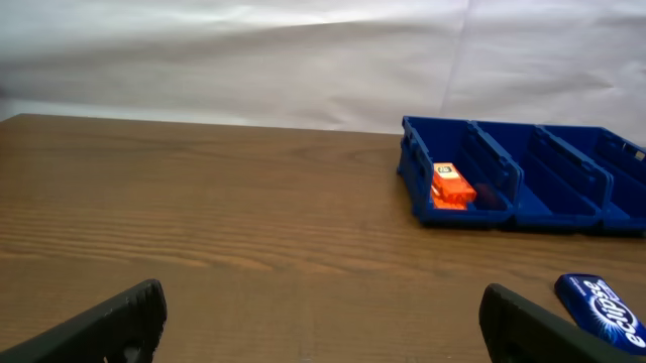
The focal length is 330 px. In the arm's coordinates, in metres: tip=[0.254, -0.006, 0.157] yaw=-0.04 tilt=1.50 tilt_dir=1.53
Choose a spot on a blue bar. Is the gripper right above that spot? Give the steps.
Blue bar: pixel (603, 310)
Going straight down, the gripper lands: below the picture
Offset right in the picture: about 0.240 m
Offset up in the picture: about 0.129 m
Picture right, in the arm's axes = (cos(yaw), sin(yaw)) = (cos(-0.04), sin(-0.04)) = (0.999, -0.040)
Picture up, in the arm's axes = (-sin(yaw), cos(yaw)) = (0.040, 0.999)
Move = offset right * picture right + offset up * picture up = 0.240 * (0.999, -0.040) + 0.129 * (0.040, 0.999) = (0.245, 0.119) m
New position = tip + move = (0.254, -0.006) + (0.245, 0.119) = (0.499, 0.113) m
Distance to move = sqrt(0.245^2 + 0.119^2) = 0.272 m
Lined up (within 0.02 m)? 0.272 >= 0.02, so no
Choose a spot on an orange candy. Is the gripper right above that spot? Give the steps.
Orange candy: pixel (451, 187)
Going straight down, the gripper lands: below the picture
Offset right in the picture: about 0.150 m
Offset up in the picture: about 0.274 m
Picture right, in the arm's axes = (cos(yaw), sin(yaw)) = (cos(-0.04), sin(-0.04)) = (0.999, -0.040)
Picture up, in the arm's axes = (-sin(yaw), cos(yaw)) = (0.040, 0.999)
Move = offset right * picture right + offset up * picture up = 0.150 * (0.999, -0.040) + 0.274 * (0.040, 0.999) = (0.161, 0.268) m
New position = tip + move = (0.254, -0.006) + (0.161, 0.268) = (0.415, 0.262) m
Distance to move = sqrt(0.161^2 + 0.268^2) = 0.313 m
Lined up (within 0.02 m)? 0.313 >= 0.02, so no
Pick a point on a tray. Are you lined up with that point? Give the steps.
Tray: pixel (546, 218)
Going straight down, the gripper lands: below the picture
Offset right in the picture: about 0.254 m
Offset up in the picture: about 0.247 m
Picture right, in the arm's axes = (cos(yaw), sin(yaw)) = (cos(-0.04), sin(-0.04)) = (0.999, -0.040)
Picture up, in the arm's axes = (-sin(yaw), cos(yaw)) = (0.040, 0.999)
Move = offset right * picture right + offset up * picture up = 0.254 * (0.999, -0.040) + 0.247 * (0.040, 0.999) = (0.264, 0.237) m
New position = tip + move = (0.254, -0.006) + (0.264, 0.237) = (0.518, 0.231) m
Distance to move = sqrt(0.264^2 + 0.237^2) = 0.355 m
Lined up (within 0.02 m)? 0.355 >= 0.02, so no
